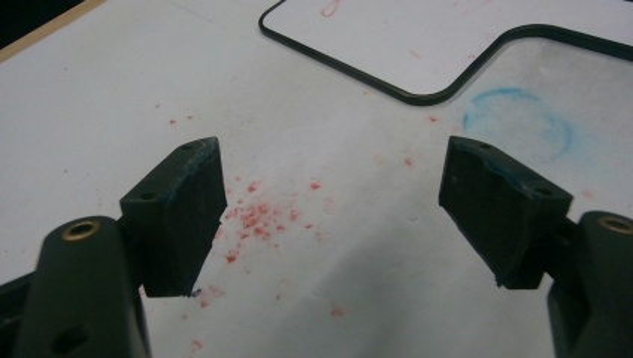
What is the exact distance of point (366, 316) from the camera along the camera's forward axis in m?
0.121

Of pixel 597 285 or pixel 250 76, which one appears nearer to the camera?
pixel 597 285

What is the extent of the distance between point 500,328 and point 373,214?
0.203 feet

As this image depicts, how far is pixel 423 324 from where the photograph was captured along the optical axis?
116mm

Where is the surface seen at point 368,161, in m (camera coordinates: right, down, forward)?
(0.025, -0.009, 0.159)

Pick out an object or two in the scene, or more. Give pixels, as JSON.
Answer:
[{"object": "smeared blue ring", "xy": [517, 123]}]

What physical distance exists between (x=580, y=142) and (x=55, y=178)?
0.284 meters

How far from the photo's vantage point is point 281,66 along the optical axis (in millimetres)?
213

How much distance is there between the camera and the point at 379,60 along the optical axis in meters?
0.192

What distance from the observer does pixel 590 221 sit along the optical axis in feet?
0.231

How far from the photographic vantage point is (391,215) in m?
0.141

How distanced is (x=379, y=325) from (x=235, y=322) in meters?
0.057

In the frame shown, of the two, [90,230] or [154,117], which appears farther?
[154,117]

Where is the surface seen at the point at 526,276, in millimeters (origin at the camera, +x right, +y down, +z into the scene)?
(51, 24, 78)

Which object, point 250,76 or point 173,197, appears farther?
point 250,76

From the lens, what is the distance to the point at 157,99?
0.733ft

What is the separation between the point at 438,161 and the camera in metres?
0.151

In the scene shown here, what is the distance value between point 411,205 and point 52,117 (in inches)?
10.33
